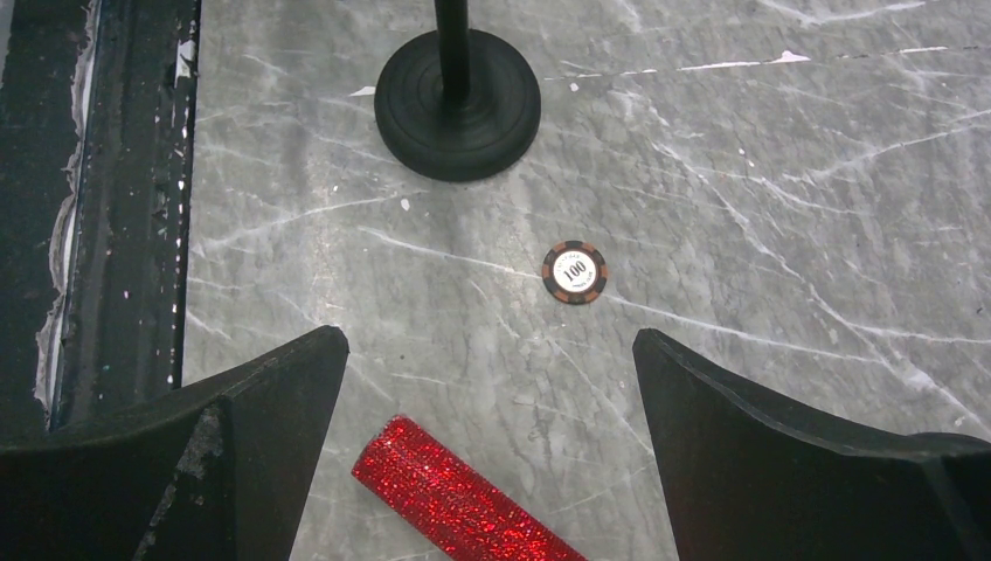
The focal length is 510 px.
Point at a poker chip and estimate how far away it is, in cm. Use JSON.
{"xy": [573, 271], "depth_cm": 31.1}
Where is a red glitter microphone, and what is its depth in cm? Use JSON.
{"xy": [469, 519], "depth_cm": 24.1}
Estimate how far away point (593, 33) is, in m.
0.363
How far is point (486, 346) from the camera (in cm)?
29.8
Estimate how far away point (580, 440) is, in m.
0.286
